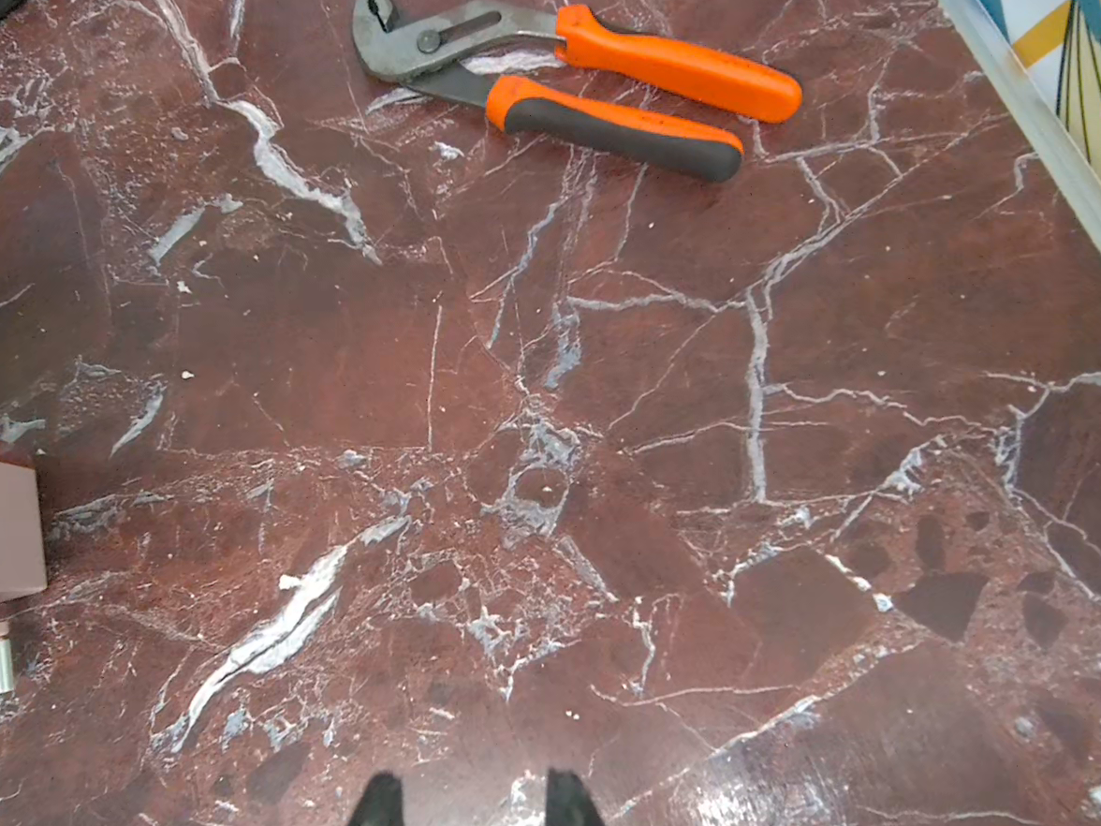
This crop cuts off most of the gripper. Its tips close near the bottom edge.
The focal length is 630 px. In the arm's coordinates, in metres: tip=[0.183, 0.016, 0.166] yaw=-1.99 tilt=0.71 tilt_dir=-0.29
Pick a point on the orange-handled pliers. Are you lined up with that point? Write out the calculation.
Orange-handled pliers: at (413, 53)
Spot straight below the gripper: (518, 687)
Error right in the image: about -0.045 m
Error up in the image: about 0.257 m
Image right, in the arm's axes = (cos(yaw), sin(yaw)) = (cos(-1.99), sin(-1.99)) = (-0.407, -0.913)
Image up, in the arm's axes = (-sin(yaw), cos(yaw)) = (0.913, -0.407)
Move = error right * image right + error up * image up = -0.045 * (-0.407, -0.913) + 0.257 * (0.913, -0.407) = (0.253, -0.064) m
New position = tip + move = (0.183, 0.016) + (0.253, -0.064) = (0.436, -0.048) m
Length of the move = sqrt(0.253^2 + (-0.064)^2) = 0.261 m
Lined up (within 0.02 m)? 0.261 >= 0.02, so no
